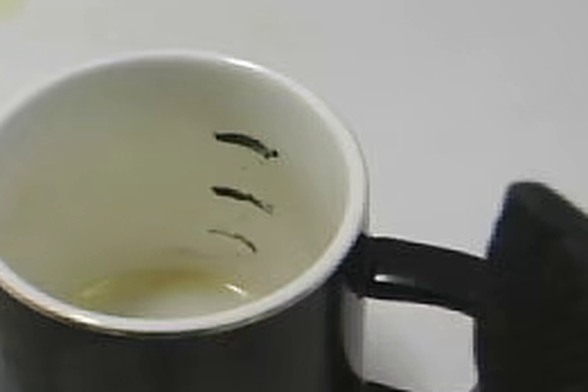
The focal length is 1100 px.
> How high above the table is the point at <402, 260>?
Measured up from the table, the point at <402, 260> is at 0.071m.
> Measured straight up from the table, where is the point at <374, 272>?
Measured up from the table, the point at <374, 272> is at 0.071m.
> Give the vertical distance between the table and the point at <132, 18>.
Relative to the table, the height of the point at <132, 18> is 0.000m.
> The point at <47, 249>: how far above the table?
Relative to the table, the height of the point at <47, 249> is 0.045m.
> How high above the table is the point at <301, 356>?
Measured up from the table, the point at <301, 356> is at 0.067m.
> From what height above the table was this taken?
The lens's height over the table is 0.235m.
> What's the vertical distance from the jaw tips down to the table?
To bring its tips level with the table, the hand must descend 0.141m.
